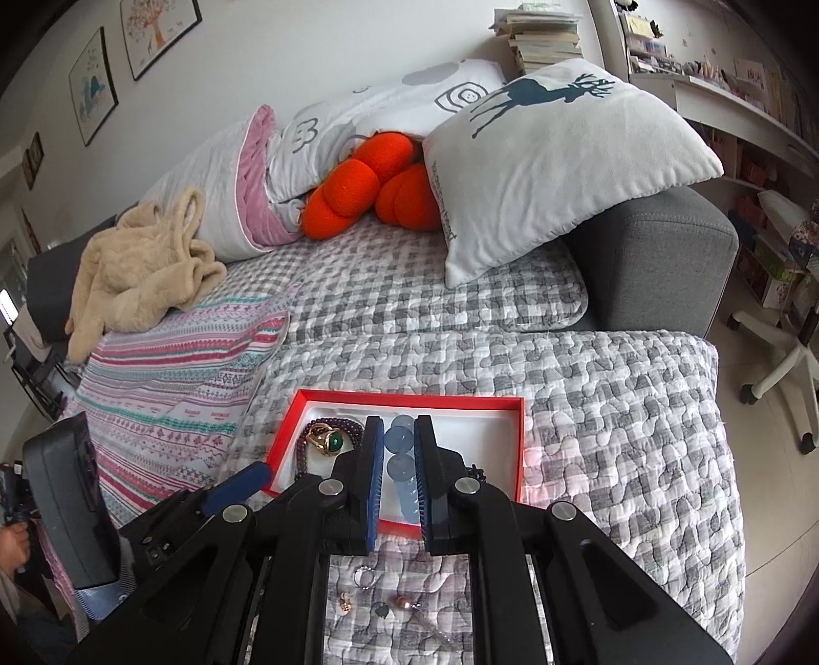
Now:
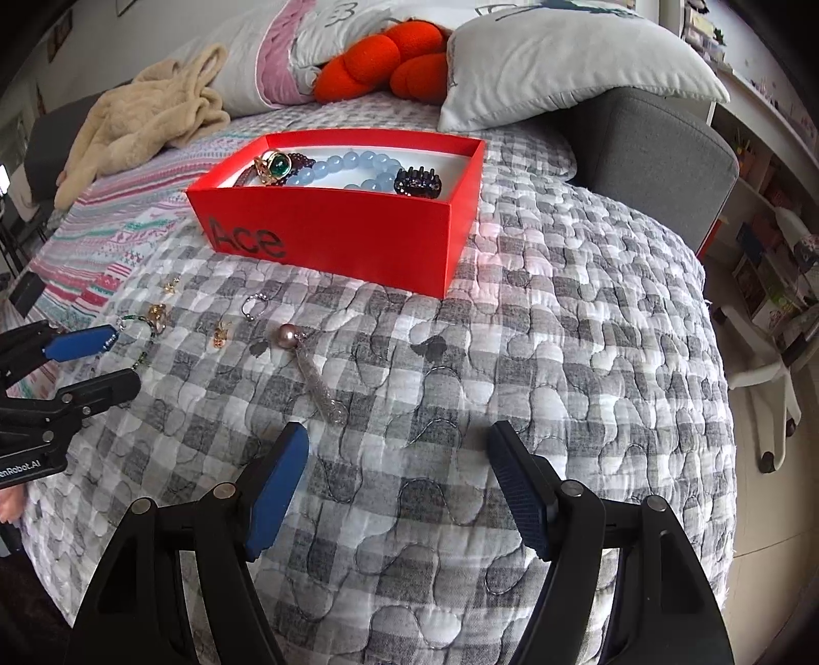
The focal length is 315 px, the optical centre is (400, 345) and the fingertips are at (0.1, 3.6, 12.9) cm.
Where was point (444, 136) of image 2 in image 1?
[487, 398]
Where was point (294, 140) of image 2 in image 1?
[334, 398]
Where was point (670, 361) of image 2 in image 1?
[683, 522]
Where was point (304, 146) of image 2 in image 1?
[347, 404]
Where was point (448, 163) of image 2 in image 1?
[495, 429]
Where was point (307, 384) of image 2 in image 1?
[430, 632]
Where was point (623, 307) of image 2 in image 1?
[646, 494]
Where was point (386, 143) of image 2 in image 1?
[431, 404]
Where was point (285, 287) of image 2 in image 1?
[382, 556]
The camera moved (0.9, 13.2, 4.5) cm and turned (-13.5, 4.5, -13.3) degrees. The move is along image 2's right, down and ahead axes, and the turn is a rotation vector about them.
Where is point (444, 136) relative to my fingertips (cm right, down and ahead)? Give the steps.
Same point in image 1: (487, 398)
Lens distortion: too large to triangulate
Depth by eye ≈ 16.7 cm
Right of the camera ≈ 2.8 cm
Down from the camera ≈ -13.3 cm
From the fingertips = (right, down, depth) − fingertips = (2.8, -13.3, 16.7) − (0.1, 3.6, 12.9) = (2.7, -16.9, 3.8) cm
Between the fingers? no
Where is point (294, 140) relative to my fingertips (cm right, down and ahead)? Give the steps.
Same point in image 1: (334, 398)
Lens distortion: too large to triangulate
Depth by eye ≈ 20.1 cm
Right of the camera ≈ -8.4 cm
Down from the camera ≈ -16.3 cm
From the fingertips = (right, down, depth) − fingertips = (-8.4, -16.3, 20.1) − (0.1, 3.6, 12.9) = (-8.5, -19.9, 7.2) cm
Between the fingers? no
